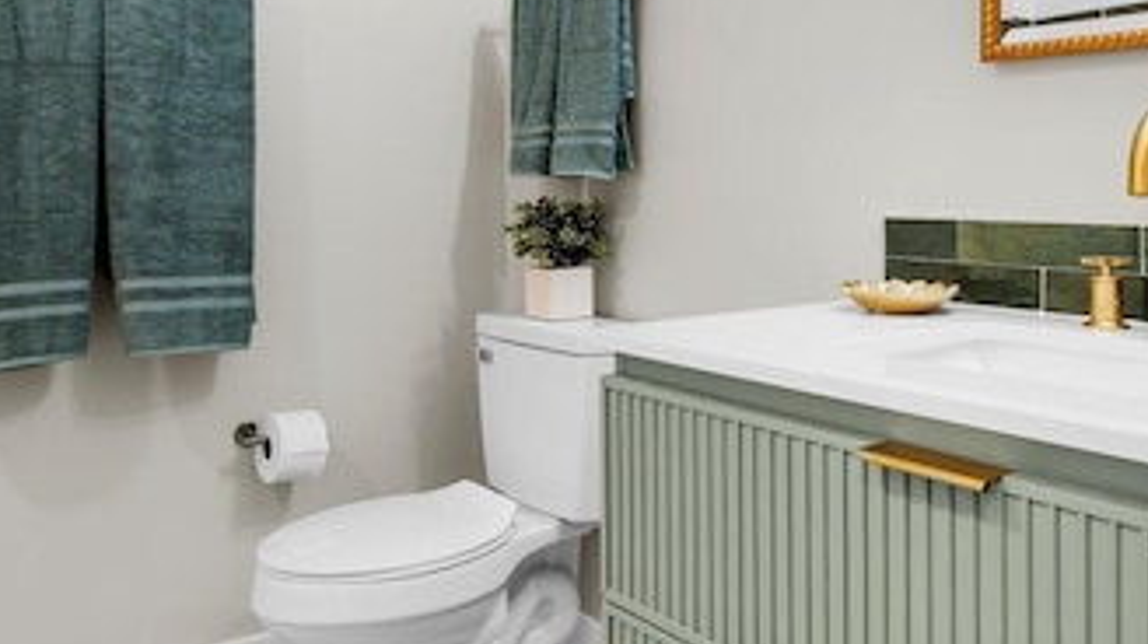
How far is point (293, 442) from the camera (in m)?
2.090
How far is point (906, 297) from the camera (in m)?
1.478
